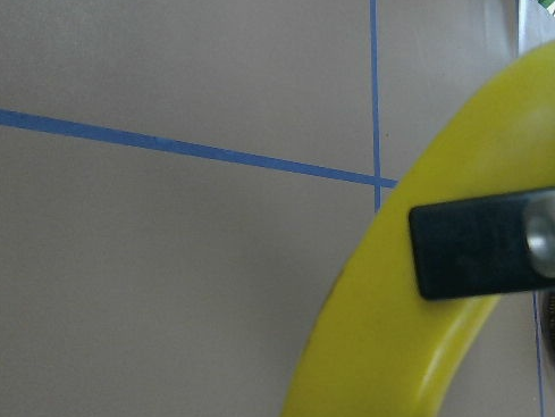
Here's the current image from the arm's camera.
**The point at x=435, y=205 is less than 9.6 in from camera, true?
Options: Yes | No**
Yes

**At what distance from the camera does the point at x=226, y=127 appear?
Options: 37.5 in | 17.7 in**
17.7 in

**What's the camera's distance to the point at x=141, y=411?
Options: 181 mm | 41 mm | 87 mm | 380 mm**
380 mm

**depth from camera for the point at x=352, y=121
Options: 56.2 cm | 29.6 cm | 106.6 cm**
56.2 cm

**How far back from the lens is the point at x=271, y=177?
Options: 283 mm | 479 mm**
479 mm

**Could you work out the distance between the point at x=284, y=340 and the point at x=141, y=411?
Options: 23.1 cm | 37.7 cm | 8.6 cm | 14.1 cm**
14.1 cm

